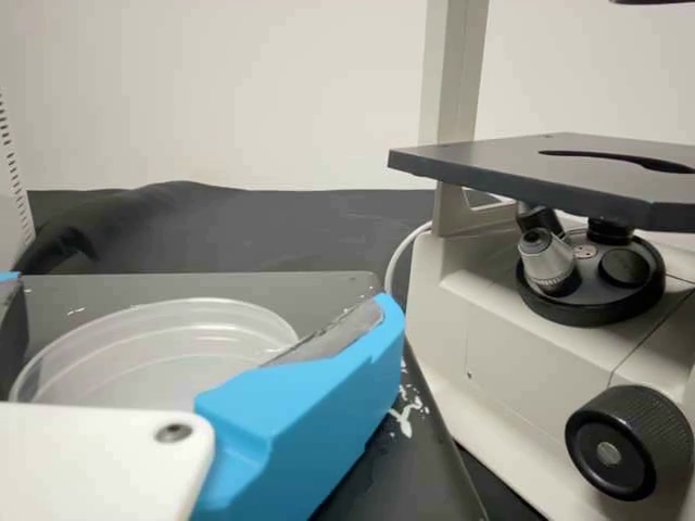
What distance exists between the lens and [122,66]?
0.96m

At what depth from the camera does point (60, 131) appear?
1.01m

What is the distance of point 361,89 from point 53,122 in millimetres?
647

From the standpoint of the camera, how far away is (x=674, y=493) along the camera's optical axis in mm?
224

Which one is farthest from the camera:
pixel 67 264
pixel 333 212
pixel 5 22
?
pixel 5 22

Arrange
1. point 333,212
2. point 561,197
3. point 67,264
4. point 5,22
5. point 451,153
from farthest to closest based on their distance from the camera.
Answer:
point 5,22, point 333,212, point 67,264, point 451,153, point 561,197

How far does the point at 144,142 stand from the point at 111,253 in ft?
1.86

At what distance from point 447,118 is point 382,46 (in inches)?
26.91

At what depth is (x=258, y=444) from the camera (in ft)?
0.22

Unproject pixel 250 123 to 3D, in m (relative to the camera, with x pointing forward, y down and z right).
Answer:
(1.010, -0.290, -0.208)

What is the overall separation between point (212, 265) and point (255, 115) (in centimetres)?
57.5

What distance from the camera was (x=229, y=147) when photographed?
3.377 feet

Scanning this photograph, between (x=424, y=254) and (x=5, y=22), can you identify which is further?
(x=5, y=22)

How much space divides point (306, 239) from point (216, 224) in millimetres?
132

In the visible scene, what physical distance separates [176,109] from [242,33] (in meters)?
0.21

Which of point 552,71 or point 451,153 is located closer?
point 451,153

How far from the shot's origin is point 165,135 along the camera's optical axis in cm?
101.8

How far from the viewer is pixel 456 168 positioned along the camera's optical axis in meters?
0.29

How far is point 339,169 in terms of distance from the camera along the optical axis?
1.05 metres

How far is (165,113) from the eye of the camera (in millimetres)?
999

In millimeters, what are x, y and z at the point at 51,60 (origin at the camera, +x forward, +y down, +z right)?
(954, -398, -592)

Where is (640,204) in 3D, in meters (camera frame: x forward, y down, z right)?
(0.198, -0.023, 0.121)

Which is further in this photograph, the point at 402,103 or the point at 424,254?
the point at 402,103
